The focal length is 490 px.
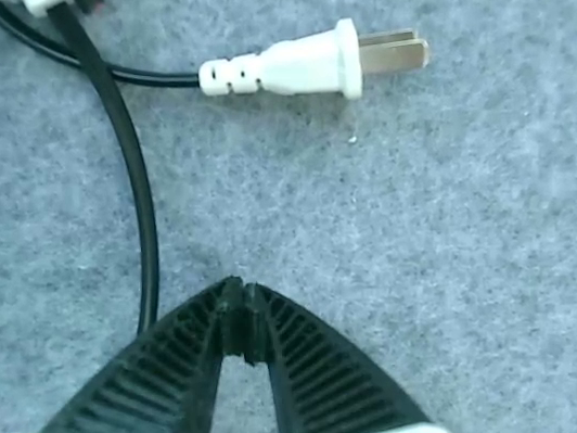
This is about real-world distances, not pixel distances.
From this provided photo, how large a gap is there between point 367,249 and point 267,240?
29mm

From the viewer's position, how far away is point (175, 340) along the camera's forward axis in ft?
0.325

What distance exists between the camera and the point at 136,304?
0.144 metres

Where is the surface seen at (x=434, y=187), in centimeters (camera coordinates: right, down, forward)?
(4.2, -0.8, 14.0)

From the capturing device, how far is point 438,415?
0.151m

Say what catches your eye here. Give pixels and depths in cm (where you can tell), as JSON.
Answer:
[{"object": "loose two-prong plug", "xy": [311, 61], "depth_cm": 11.5}, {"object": "thick black cord", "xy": [139, 205]}]

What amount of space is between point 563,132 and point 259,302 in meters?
0.097

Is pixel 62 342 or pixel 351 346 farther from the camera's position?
pixel 62 342

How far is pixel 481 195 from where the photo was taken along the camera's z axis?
0.141 m

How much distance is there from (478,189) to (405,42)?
5.0 centimetres

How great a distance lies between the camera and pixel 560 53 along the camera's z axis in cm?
13.4

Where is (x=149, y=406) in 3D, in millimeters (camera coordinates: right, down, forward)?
(-23, 32, 83)

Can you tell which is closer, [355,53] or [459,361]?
[355,53]

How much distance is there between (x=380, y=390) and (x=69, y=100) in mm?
109

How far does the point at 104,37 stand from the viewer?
0.131 metres

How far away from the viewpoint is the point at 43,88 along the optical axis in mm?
133

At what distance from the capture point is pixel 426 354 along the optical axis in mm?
148
